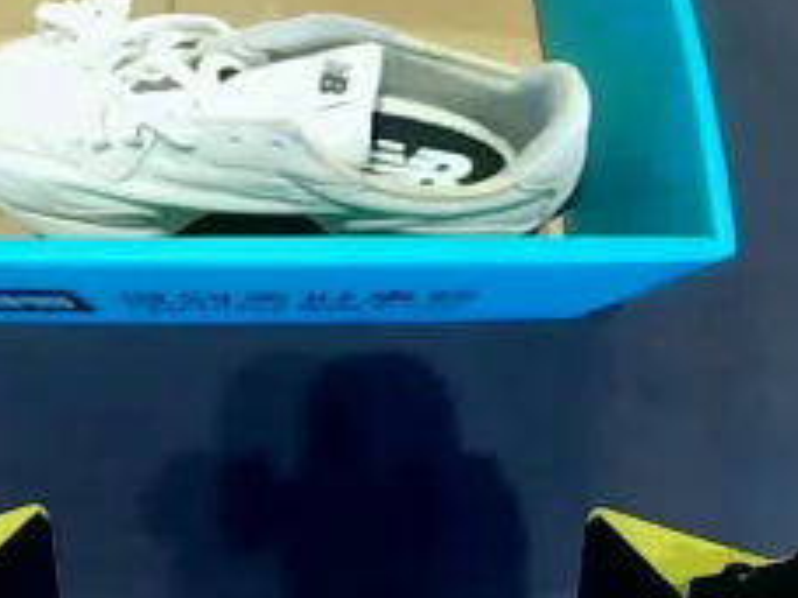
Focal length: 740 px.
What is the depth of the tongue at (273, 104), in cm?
27.8
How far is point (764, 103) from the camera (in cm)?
41.4
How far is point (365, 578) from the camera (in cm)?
33.3
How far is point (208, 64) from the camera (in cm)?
28.0
